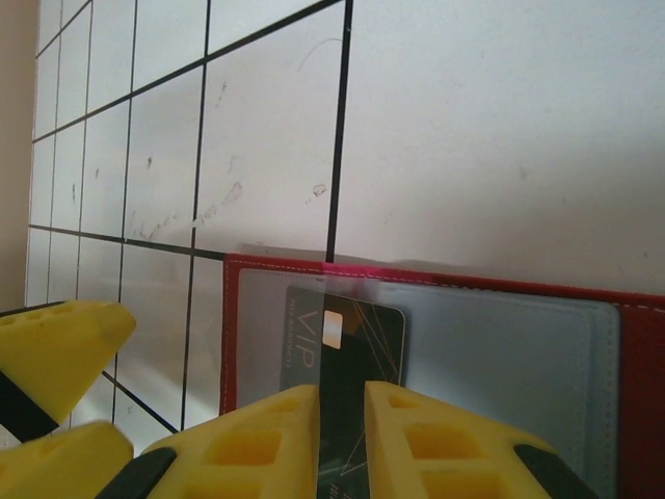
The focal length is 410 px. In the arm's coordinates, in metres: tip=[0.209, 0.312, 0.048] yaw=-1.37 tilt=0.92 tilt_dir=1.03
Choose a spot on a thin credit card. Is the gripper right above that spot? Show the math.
Thin credit card: pixel (343, 342)
Spot straight below the gripper: (421, 382)
Error right in the picture ≈ -0.026 m
Error up in the picture ≈ 0.010 m
Picture right, in the arm's axes = (cos(yaw), sin(yaw)) = (cos(-1.37), sin(-1.37)) = (0.199, -0.980)
Picture up, in the arm's axes = (-sin(yaw), cos(yaw)) = (0.980, 0.199)
Move = error right × picture right + error up × picture up = -0.026 × (0.199, -0.980) + 0.010 × (0.980, 0.199) = (0.005, 0.027) m
Target = tip + move = (0.209, 0.312) + (0.005, 0.027) = (0.214, 0.339) m
Length of the move = √(0.005² + 0.027²) = 0.027 m
Lined up (within 0.02 m)? 0.027 ≥ 0.02, so no
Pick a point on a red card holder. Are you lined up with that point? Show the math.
Red card holder: pixel (640, 477)
Spot straight below the gripper: (421, 382)
Error right in the picture ≈ 0.048 m
Error up in the picture ≈ -0.013 m
Picture right, in the arm's axes = (cos(yaw), sin(yaw)) = (cos(-1.37), sin(-1.37)) = (0.199, -0.980)
Picture up, in the arm's axes = (-sin(yaw), cos(yaw)) = (0.980, 0.199)
Move = error right × picture right + error up × picture up = 0.048 × (0.199, -0.980) + (-0.013) × (0.980, 0.199) = (-0.003, -0.050) m
Target = tip + move = (0.209, 0.312) + (-0.003, -0.050) = (0.206, 0.262) m
Length of the move = √((-0.003)² + (-0.050)²) = 0.050 m
Lined up (within 0.02 m)? 0.050 ≥ 0.02, so no
